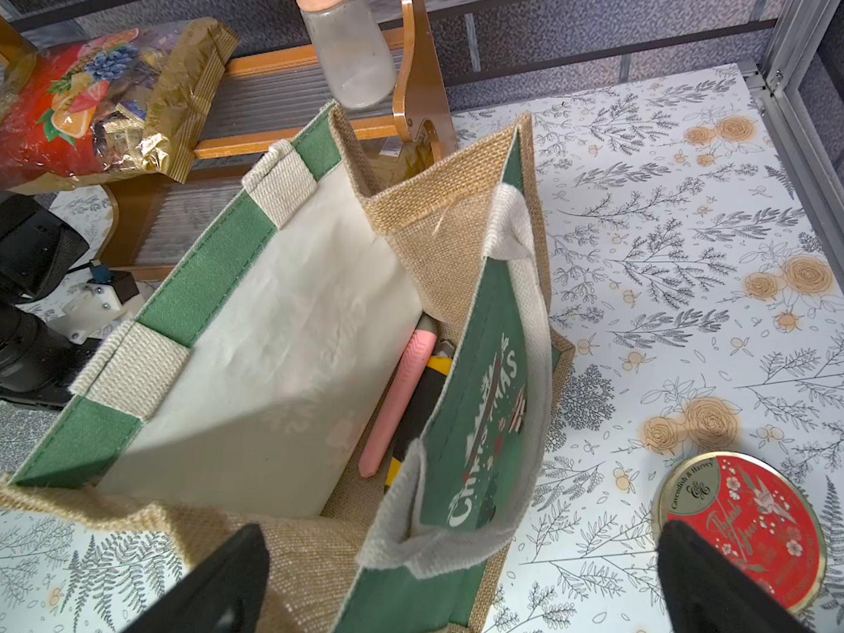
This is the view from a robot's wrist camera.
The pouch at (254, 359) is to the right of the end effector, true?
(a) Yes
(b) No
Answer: b
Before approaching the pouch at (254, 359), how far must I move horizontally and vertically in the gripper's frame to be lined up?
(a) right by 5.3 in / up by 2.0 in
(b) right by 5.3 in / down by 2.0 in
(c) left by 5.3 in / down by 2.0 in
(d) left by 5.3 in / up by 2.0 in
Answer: c
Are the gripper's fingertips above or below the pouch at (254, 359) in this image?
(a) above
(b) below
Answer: b
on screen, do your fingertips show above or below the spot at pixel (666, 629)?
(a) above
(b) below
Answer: a
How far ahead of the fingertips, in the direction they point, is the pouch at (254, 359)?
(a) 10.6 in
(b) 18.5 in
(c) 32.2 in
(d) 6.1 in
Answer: d
